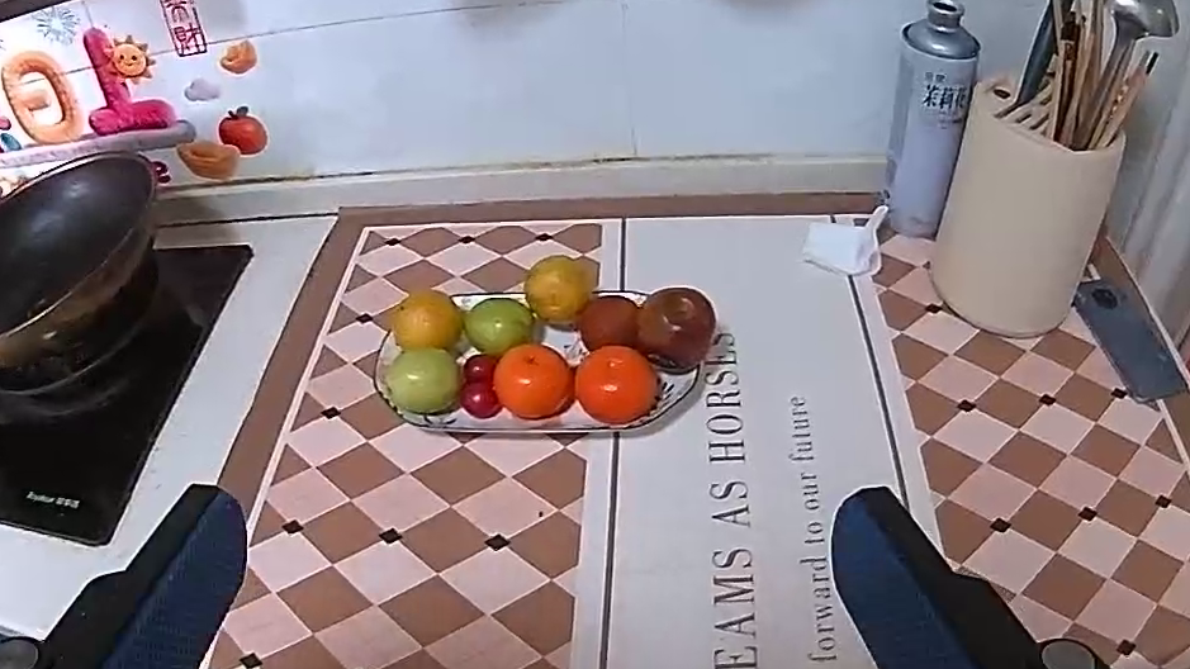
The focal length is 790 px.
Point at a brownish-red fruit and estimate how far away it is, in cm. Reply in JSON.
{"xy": [678, 323], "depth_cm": 60.2}
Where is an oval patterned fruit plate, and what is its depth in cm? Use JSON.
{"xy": [678, 387], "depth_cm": 63.2}
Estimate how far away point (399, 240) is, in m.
0.858
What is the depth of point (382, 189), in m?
0.889
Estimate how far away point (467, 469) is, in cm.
61.6
